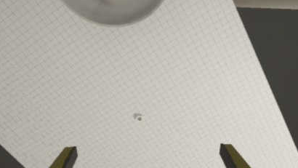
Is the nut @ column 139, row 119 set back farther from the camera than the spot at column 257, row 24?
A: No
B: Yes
A
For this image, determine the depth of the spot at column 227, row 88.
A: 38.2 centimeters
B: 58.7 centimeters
A
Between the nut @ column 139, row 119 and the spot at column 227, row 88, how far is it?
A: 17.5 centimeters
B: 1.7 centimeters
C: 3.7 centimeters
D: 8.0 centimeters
A
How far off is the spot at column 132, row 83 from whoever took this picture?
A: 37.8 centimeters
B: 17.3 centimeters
A
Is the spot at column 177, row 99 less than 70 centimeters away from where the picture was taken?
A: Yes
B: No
A
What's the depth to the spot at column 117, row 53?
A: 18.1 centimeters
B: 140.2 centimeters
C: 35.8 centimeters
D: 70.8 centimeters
C
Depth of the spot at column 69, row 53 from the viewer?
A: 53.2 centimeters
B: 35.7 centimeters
B
